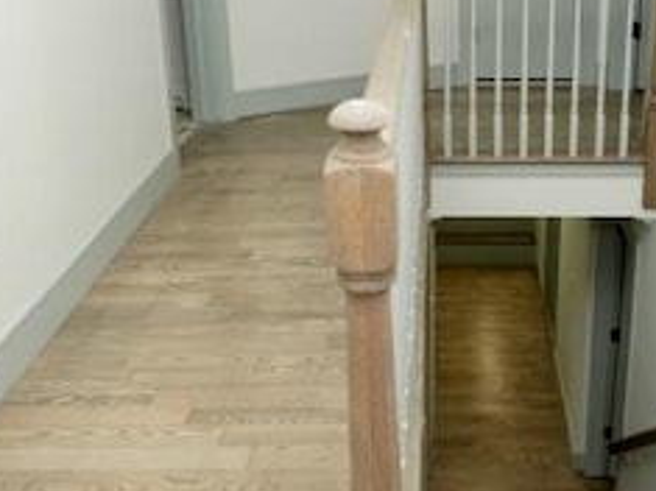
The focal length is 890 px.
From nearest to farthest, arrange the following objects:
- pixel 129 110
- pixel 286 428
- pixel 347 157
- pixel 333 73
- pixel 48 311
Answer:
pixel 347 157 < pixel 286 428 < pixel 48 311 < pixel 129 110 < pixel 333 73

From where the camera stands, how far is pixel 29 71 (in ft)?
8.49

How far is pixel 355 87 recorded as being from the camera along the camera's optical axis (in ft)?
15.9

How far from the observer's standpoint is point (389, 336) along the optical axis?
1.19 m

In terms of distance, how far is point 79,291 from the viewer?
298cm

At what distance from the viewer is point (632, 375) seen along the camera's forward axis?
14.6ft

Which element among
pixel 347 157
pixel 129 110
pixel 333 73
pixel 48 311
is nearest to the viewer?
pixel 347 157

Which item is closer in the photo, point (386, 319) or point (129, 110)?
point (386, 319)

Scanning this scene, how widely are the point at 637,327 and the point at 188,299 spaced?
236 centimetres

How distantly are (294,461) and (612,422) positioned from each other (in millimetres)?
3493

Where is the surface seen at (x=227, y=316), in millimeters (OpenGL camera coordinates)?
(-295, -205, -2837)

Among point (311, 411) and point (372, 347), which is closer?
point (372, 347)

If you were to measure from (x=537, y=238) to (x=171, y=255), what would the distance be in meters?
4.57

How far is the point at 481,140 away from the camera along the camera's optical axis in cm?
403

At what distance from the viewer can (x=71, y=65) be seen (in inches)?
113

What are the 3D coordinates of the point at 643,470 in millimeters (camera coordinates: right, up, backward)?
(1428, -998, -4043)

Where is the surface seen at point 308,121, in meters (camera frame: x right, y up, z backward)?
(-0.09, 0.65, -4.60)

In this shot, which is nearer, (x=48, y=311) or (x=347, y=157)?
(x=347, y=157)

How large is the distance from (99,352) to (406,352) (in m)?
1.25

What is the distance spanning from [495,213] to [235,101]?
5.03ft

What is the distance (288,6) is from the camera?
454 cm

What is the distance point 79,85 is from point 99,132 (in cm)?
22

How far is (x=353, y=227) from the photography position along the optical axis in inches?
43.2
